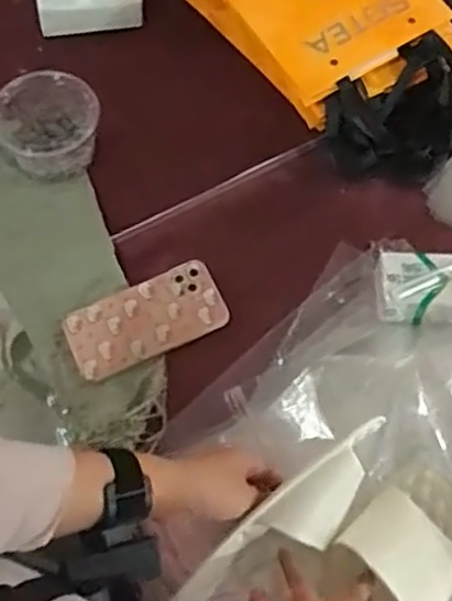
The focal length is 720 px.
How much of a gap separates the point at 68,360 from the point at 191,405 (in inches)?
5.43

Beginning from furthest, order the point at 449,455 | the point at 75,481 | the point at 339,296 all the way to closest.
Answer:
the point at 339,296 → the point at 449,455 → the point at 75,481

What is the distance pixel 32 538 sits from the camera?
0.480 meters

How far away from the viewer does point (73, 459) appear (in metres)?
0.509

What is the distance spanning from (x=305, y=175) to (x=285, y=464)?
1.055 feet

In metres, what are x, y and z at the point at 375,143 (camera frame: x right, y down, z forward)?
(0.171, -0.179, 0.802)

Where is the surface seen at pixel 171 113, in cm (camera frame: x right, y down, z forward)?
(-6.6, -22.5, 85.3)

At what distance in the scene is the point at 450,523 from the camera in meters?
0.649

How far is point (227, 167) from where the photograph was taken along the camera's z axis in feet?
2.677

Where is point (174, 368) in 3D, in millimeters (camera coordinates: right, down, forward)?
(-51, 68, 730)

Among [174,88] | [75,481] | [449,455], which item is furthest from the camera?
[174,88]

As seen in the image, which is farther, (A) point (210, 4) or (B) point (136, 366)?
(A) point (210, 4)

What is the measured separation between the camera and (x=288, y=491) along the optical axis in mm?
586

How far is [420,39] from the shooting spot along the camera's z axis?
0.766 meters

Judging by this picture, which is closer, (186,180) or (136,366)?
(136,366)

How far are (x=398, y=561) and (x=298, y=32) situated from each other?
20.68 inches

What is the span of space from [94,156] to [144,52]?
160 millimetres

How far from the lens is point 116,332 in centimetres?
74.5

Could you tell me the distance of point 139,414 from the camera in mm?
694

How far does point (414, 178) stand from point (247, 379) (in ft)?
0.986

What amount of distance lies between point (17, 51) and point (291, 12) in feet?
1.183

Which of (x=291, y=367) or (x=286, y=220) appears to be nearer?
(x=291, y=367)

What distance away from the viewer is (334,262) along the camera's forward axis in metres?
0.769
